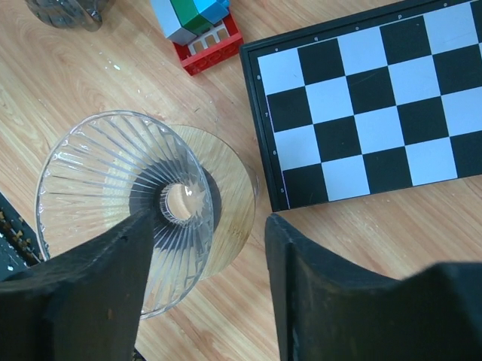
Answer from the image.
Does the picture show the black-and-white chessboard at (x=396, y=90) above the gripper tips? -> yes
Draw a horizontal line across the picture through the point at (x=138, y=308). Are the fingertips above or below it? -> above
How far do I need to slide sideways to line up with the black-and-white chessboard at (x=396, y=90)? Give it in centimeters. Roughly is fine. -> right 16
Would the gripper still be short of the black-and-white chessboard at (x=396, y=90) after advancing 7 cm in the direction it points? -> yes
